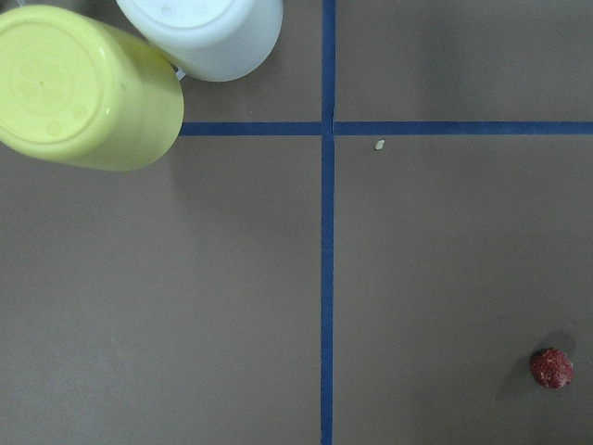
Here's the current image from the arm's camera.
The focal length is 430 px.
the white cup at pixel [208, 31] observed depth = 6.5 inches.
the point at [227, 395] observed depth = 13.9 inches.
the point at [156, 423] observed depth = 13.9 inches.
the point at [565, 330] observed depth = 14.0 inches.
